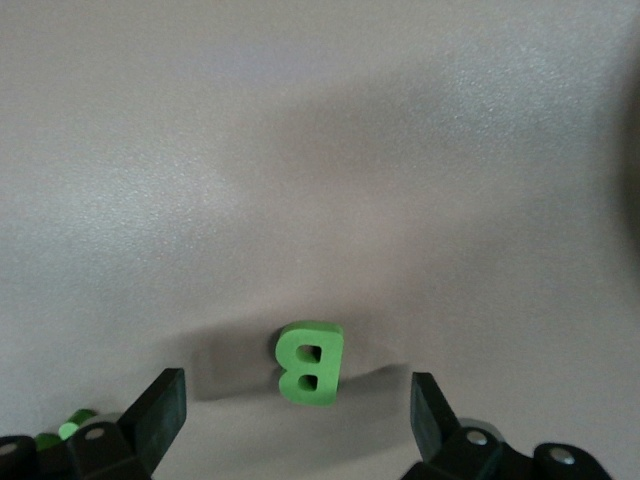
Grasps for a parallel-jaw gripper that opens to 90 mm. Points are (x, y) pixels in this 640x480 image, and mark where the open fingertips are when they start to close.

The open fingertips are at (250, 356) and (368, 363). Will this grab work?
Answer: Yes

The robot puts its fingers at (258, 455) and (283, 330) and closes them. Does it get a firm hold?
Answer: No

